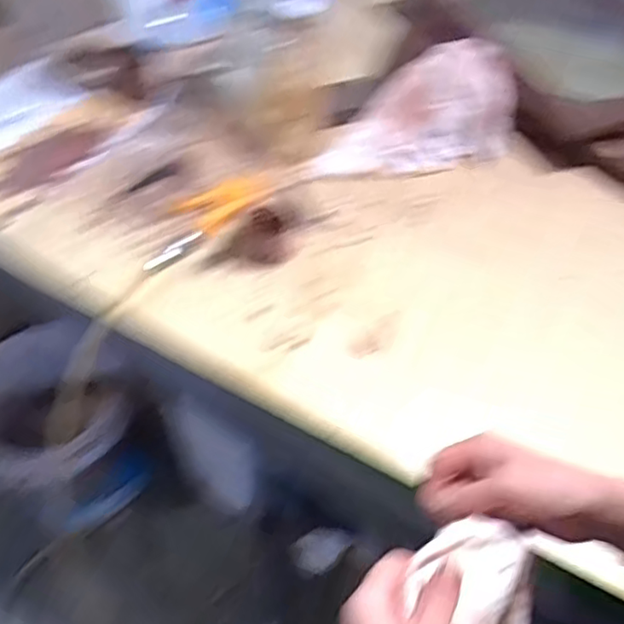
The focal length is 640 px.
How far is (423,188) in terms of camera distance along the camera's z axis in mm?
869

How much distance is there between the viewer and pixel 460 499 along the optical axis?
0.452 m

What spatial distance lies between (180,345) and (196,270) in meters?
0.108

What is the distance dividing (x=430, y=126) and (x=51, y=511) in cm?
115.0

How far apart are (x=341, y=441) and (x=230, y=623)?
34.67 inches

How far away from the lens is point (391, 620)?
1.260 ft

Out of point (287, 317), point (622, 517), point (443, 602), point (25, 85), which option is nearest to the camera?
point (443, 602)

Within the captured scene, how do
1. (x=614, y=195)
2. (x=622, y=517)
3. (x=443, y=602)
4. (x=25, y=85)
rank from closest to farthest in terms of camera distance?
1. (x=443, y=602)
2. (x=622, y=517)
3. (x=614, y=195)
4. (x=25, y=85)

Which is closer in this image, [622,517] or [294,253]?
[622,517]

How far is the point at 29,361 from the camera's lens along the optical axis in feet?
4.419

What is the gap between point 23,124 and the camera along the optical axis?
0.899 meters

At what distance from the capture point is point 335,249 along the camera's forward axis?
2.612ft

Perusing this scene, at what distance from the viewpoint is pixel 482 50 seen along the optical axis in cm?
87.7

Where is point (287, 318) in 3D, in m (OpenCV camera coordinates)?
(-0.028, 0.007, 0.732)

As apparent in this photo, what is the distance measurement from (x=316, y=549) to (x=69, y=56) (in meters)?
0.995

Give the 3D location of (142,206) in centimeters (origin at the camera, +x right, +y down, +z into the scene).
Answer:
(-22.0, -13.7, 82.7)

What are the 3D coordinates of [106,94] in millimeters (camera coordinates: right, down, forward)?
(-331, -352, 1027)

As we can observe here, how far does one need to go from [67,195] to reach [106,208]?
3.09 inches

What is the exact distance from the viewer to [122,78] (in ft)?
3.356

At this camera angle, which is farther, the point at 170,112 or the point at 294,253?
the point at 170,112

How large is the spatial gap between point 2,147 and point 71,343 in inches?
20.82

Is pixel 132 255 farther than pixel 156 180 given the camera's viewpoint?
No

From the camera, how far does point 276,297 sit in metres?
0.745
